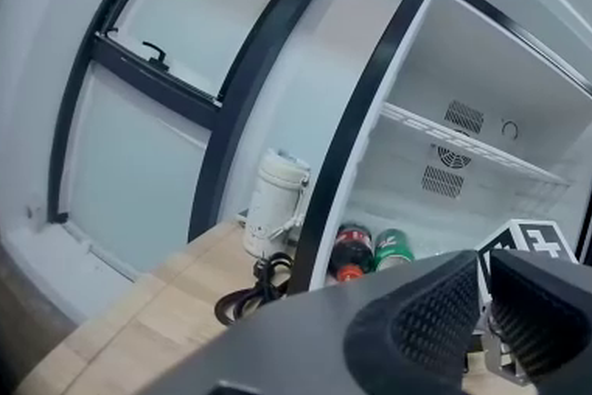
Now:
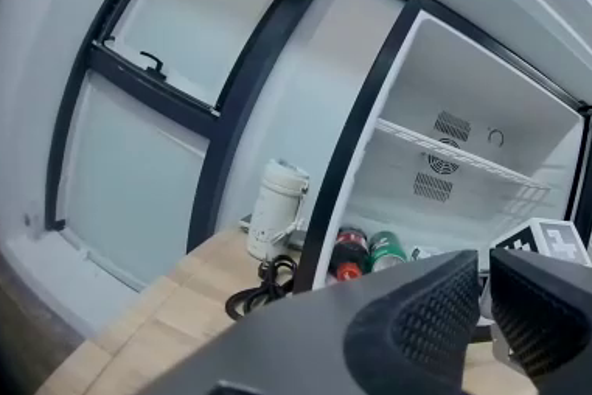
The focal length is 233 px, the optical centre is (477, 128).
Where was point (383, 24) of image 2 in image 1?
[385, 13]
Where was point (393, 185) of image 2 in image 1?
[401, 179]
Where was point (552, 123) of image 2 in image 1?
[571, 114]
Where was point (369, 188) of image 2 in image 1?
[374, 182]
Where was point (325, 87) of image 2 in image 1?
[331, 78]
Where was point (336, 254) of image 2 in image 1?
[336, 253]
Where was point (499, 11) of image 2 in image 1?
[511, 1]
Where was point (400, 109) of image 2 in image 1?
[409, 96]
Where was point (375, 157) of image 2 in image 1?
[381, 148]
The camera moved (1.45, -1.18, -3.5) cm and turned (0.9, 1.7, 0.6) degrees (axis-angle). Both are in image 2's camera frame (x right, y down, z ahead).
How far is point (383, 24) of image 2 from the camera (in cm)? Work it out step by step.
Same point in image 1: (385, 13)
Lens distortion: too large to triangulate
Depth ≈ 95.4 cm
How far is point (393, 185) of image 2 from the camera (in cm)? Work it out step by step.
Same point in image 1: (401, 179)
Lens distortion: small
Corrected for the turn = (401, 179) rotated by (-0.9, -1.7, -0.6) degrees = (394, 184)
Parallax in x = 394 - 393 = 1 px, too small to triangulate
Depth ≈ 45.5 cm
